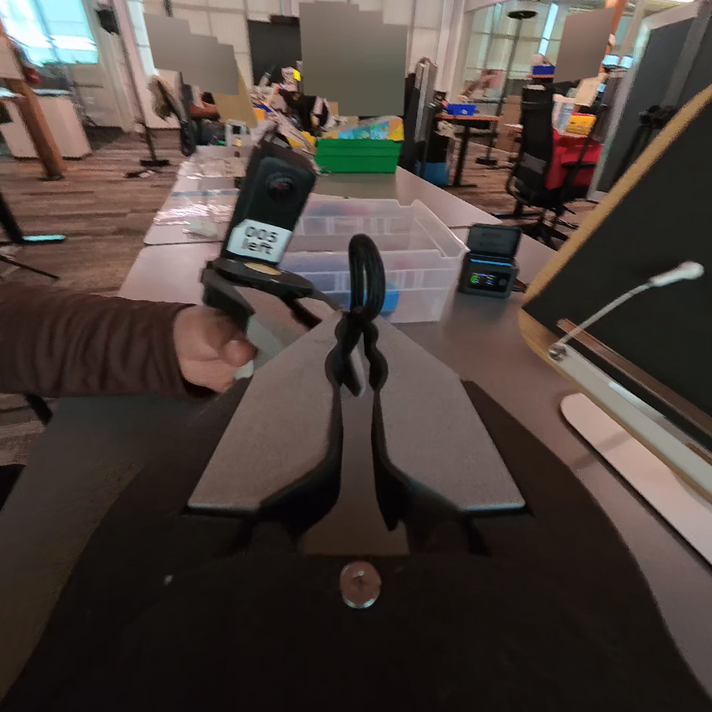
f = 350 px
Question: Roughly how far is the surface at (196, 268) from the surface at (606, 394) in the actual scene? I need it in cm. Tell me briefly.
Answer: Roughly 55.9 cm in a straight line.

Question: What's the distance to the surface at (177, 308) from the camera position? I need it in cm. Tell me briefly.
Answer: Maybe 30.2 cm.

Question: How far are the surface at (593, 293) and the surface at (308, 388) from each other? I need it in cm. Answer in a sentence.
Answer: I'd say 26.4 cm.

